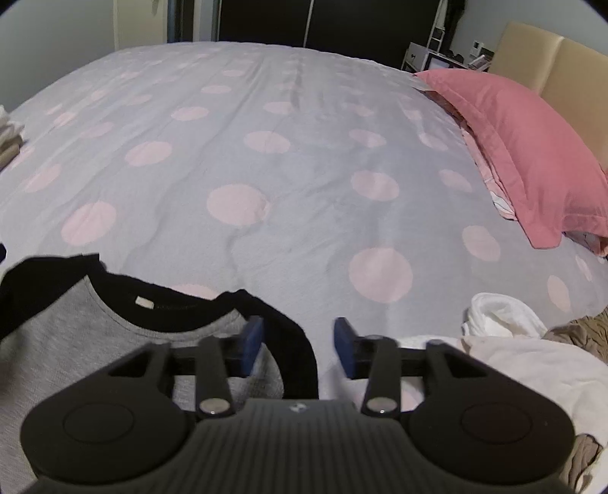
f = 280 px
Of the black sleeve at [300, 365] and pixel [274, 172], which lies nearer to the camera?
It looks like the black sleeve at [300, 365] is nearer.
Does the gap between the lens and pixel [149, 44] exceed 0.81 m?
yes
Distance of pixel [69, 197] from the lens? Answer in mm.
Looks like 281 mm.
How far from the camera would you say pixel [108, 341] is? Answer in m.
It's 0.188 m away.
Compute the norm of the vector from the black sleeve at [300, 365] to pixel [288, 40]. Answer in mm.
Close to 2315 mm.
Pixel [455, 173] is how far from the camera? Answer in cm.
Maybe 46.6 cm.
